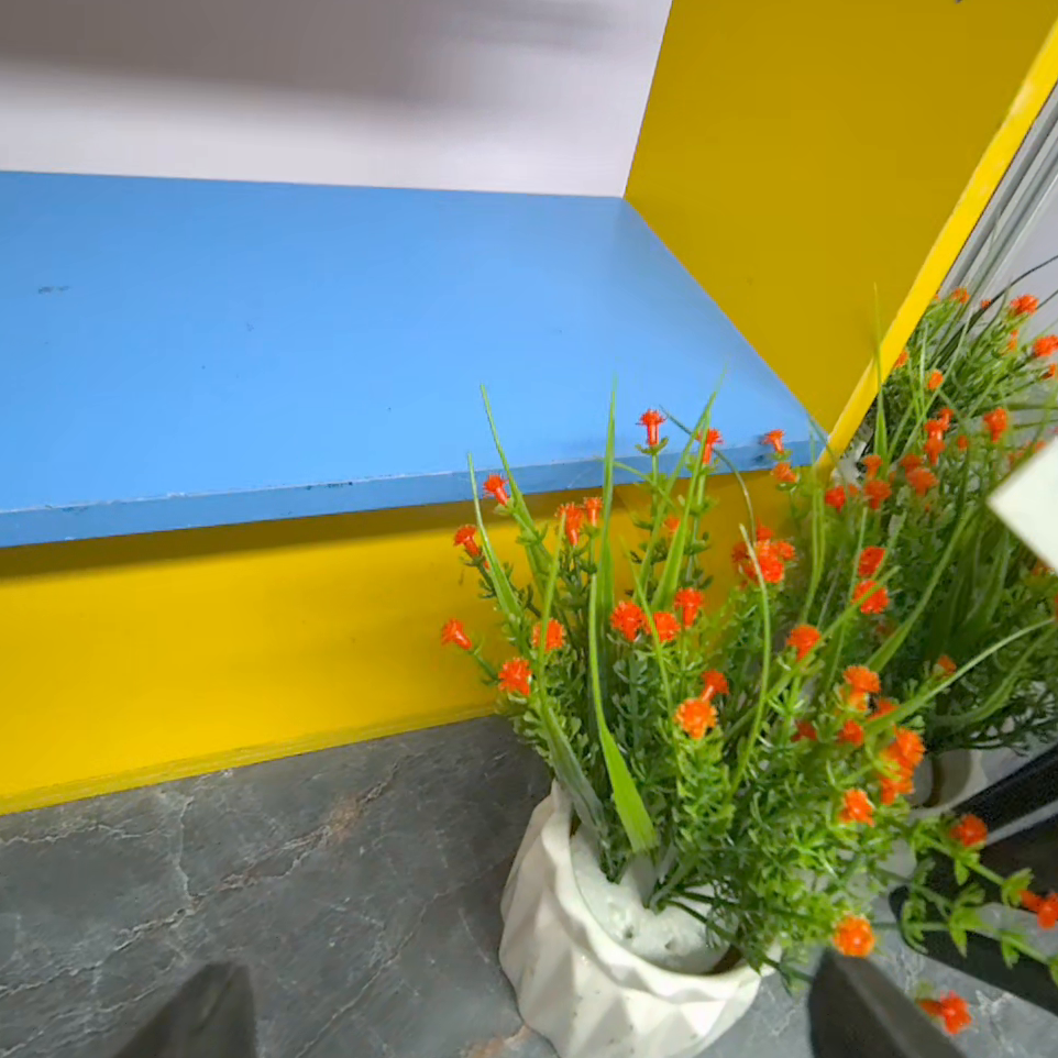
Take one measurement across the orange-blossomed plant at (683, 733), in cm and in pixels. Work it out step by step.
Physical span ≈ 10.2 cm
Endpoints: (575, 809), (883, 595)
Span in the image = √((883 − 575)² + (809 − 595)²) = 375 px
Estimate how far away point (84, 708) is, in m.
0.308
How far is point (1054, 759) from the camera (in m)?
0.185
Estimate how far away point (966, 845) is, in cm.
17.2
